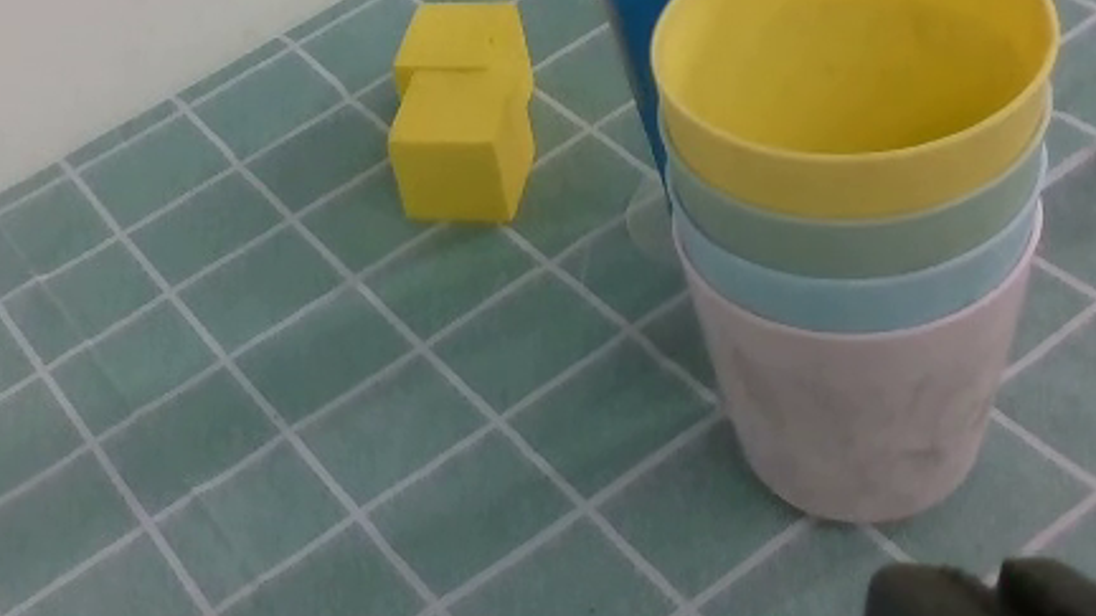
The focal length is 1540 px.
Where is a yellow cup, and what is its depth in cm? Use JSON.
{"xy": [851, 67], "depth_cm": 36.2}
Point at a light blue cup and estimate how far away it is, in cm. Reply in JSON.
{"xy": [818, 305], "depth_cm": 32.4}
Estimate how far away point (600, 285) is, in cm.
47.5
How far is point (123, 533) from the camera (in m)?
0.449
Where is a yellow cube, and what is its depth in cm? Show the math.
Position in the image: (463, 130)
Edges: (461, 74), (461, 221)
Apparent span = 221 − 74 = 147 px
True span ≈ 4.8 cm
Depth = focal length × true span / apparent span = 1540 × 4.8 / 147 = 50.3 cm
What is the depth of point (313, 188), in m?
0.540
